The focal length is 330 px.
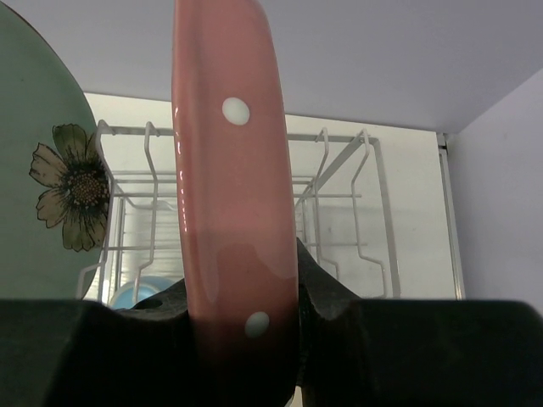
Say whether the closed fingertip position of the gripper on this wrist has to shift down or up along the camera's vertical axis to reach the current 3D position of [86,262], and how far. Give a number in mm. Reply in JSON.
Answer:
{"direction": "down", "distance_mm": 29}

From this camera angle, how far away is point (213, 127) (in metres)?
0.077

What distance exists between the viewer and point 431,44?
428 millimetres

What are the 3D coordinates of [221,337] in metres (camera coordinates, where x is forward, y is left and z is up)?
(0.073, 0.012, -0.030)

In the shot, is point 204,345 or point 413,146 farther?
point 413,146

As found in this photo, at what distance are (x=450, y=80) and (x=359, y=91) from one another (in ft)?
0.435

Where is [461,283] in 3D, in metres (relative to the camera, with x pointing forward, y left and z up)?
(0.561, -0.312, -0.139)

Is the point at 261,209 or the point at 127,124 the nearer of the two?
the point at 261,209

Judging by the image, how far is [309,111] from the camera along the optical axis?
58.4 cm

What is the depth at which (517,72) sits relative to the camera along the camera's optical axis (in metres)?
0.470

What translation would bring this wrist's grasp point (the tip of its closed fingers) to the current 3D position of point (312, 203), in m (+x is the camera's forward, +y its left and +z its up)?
(0.375, -0.059, 0.015)

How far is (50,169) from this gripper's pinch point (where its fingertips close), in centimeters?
18.5

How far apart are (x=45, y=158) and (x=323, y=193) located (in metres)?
0.401

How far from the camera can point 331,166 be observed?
0.396 m

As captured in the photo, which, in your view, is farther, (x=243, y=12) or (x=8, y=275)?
(x=8, y=275)

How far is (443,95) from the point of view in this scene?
0.526 m

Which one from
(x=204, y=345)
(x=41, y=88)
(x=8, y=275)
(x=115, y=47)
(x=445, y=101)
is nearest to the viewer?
(x=204, y=345)

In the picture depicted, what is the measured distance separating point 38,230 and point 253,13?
21.7cm

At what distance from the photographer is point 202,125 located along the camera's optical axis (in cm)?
7.6

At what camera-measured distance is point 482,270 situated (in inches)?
21.44

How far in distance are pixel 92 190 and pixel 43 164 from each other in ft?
0.158

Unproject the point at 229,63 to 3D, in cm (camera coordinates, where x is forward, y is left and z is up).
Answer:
(8.1, 1.2, 3.4)

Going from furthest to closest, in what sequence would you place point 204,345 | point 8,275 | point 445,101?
point 445,101
point 8,275
point 204,345

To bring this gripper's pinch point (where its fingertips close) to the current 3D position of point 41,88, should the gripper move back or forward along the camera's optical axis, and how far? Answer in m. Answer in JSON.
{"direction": "forward", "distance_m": 0.072}

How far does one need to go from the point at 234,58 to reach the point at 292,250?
0.050m

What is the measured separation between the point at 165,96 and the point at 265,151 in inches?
21.03

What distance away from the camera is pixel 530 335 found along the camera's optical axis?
31 millimetres
